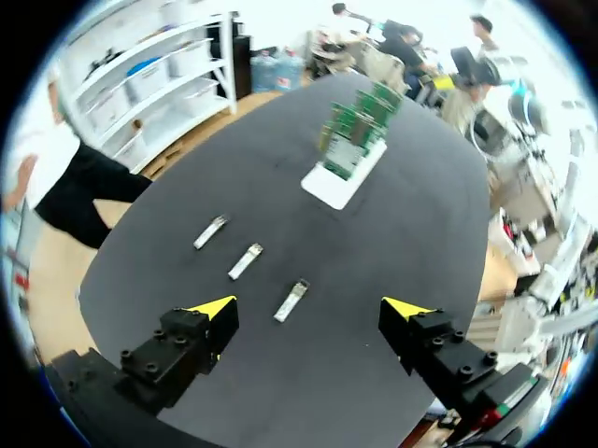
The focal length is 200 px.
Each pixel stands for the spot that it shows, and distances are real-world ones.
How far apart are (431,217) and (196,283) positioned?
0.43m

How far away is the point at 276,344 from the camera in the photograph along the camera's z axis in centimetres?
22.5

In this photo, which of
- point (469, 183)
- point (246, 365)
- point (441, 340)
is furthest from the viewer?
point (469, 183)

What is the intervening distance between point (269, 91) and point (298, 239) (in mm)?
2144

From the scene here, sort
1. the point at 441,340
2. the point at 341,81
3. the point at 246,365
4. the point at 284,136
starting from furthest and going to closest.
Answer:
the point at 341,81
the point at 284,136
the point at 246,365
the point at 441,340

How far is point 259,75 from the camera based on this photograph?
153.5 cm

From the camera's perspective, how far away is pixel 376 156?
1.278ft

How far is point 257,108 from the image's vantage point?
1.384 ft

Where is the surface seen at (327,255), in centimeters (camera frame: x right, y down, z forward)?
(2.8, 4.0, 28.7)

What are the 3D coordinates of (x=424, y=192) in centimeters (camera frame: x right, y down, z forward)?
(25.2, -7.7, 36.8)

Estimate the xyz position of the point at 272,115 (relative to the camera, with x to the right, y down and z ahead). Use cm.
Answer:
(-8.7, -27.3, 41.4)

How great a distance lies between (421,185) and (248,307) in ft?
1.35

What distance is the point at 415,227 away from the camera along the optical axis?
32.7cm

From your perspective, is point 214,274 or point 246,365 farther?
point 214,274

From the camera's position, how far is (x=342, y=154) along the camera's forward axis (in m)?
0.27

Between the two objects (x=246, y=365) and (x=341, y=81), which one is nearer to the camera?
(x=246, y=365)

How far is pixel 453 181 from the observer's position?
0.40 metres

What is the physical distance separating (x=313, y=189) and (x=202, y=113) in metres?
1.54

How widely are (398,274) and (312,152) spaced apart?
27.7 cm

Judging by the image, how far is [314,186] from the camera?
0.33 meters

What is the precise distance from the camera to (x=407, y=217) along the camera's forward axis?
333 mm

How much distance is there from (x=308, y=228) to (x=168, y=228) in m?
0.24

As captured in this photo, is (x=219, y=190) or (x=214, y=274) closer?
(x=214, y=274)
